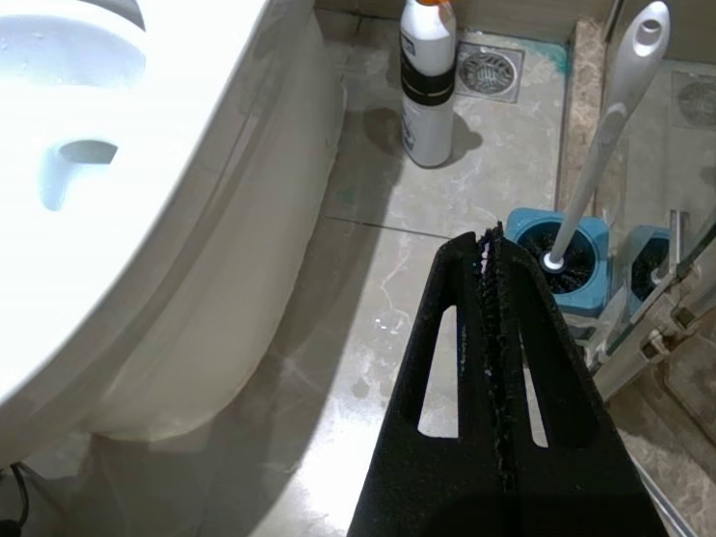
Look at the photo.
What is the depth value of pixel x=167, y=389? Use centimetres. ~62.6 cm
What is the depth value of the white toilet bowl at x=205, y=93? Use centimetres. ~40.0 cm
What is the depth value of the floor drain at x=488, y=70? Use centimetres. ~93.0 cm
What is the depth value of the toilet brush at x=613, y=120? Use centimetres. ~40.4 cm
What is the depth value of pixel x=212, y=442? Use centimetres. ~72.8 cm
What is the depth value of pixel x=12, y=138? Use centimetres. ~59.7 cm
